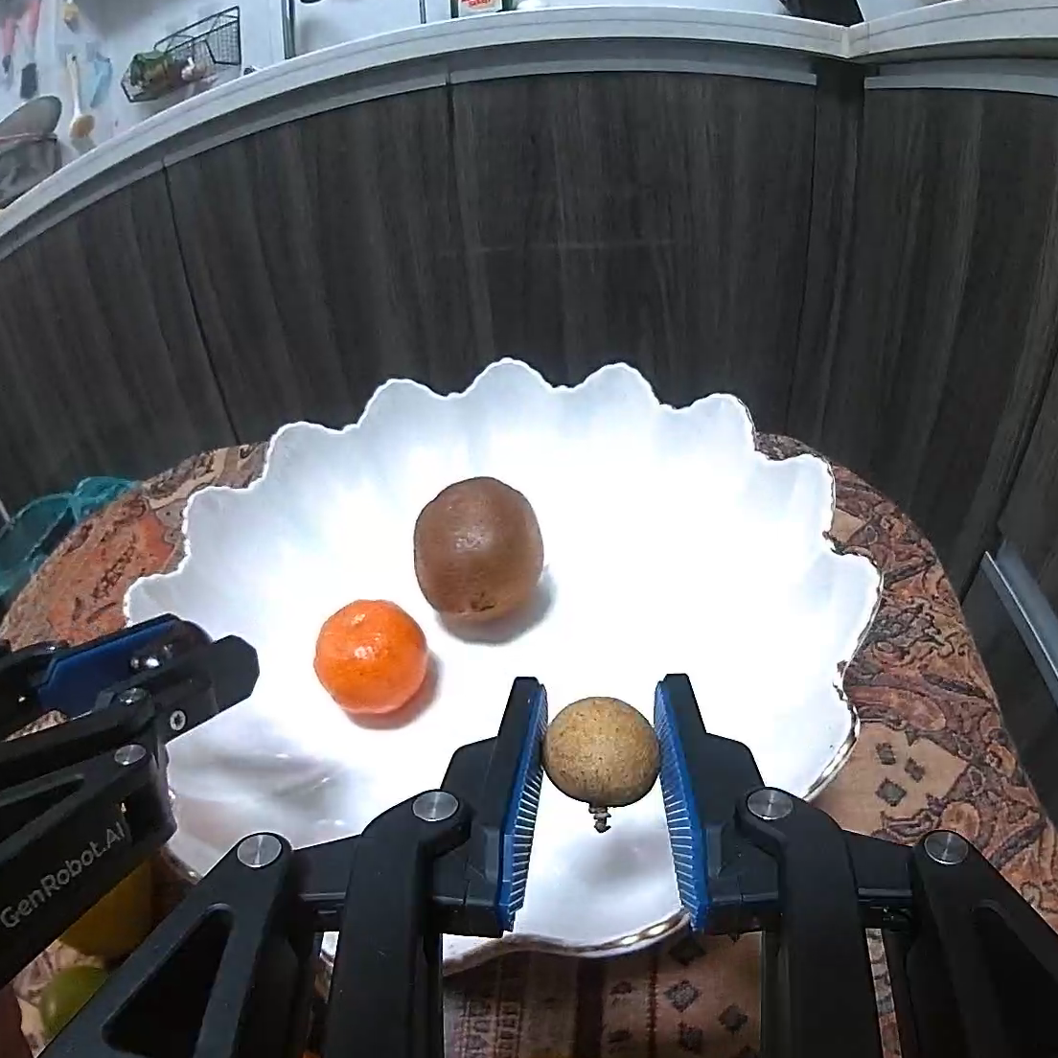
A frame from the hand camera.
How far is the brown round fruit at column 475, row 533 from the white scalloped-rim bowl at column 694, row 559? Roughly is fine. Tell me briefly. It's about 4 in.
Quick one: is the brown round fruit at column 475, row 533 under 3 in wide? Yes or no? Yes
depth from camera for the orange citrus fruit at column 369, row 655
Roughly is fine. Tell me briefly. The depth is 8 in.
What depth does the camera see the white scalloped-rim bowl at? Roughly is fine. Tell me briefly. Maybe 10 in.
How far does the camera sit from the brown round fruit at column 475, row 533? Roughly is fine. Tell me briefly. The brown round fruit at column 475, row 533 sits about 9 in away.
